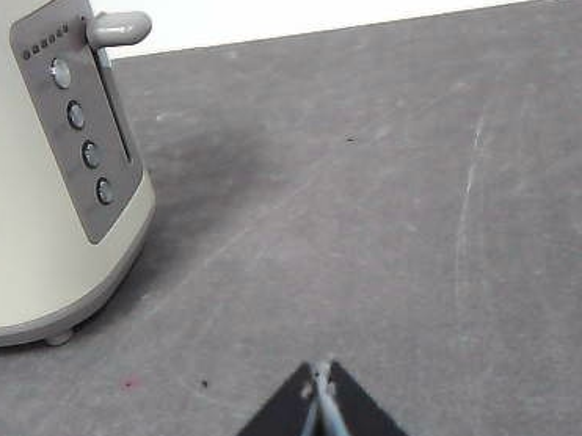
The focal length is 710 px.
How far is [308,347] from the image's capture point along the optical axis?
0.334 metres

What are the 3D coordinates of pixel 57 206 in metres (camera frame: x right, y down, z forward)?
(-0.110, -0.005, 0.338)

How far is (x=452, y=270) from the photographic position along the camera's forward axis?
0.365 meters

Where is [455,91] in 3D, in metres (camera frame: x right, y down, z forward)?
(0.132, -0.101, 0.567)

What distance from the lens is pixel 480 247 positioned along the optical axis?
37.8cm

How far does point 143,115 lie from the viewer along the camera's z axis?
0.646 m

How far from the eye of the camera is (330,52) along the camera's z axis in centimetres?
70.7

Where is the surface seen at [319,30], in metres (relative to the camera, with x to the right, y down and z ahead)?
(0.031, -0.205, 0.780)

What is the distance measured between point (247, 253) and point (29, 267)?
0.405ft

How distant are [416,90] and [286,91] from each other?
0.119m

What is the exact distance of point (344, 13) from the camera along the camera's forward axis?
2.522ft

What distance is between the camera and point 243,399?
0.312 m

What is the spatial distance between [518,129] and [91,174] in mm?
291

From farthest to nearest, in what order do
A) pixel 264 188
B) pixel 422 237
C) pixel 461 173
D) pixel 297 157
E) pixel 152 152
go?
1. pixel 152 152
2. pixel 297 157
3. pixel 264 188
4. pixel 461 173
5. pixel 422 237

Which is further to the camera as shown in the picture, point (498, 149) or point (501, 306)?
point (498, 149)

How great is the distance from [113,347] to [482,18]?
529 millimetres

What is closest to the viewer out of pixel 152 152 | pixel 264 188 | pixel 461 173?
pixel 461 173

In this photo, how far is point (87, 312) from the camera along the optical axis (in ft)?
1.203

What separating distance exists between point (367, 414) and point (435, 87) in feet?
1.667

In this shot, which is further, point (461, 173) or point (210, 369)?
point (461, 173)

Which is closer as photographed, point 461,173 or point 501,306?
point 501,306

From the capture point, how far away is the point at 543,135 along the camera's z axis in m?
0.475

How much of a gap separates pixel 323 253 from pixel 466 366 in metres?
0.121
